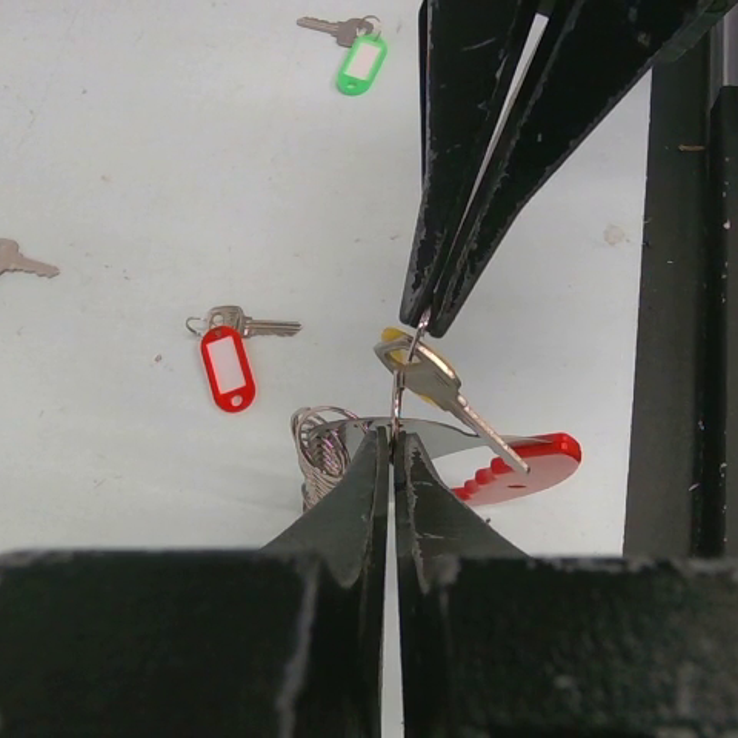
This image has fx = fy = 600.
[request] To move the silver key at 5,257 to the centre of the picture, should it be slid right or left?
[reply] right
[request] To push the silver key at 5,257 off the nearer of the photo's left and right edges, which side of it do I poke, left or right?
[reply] right
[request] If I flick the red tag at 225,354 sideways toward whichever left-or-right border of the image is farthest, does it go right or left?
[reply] right
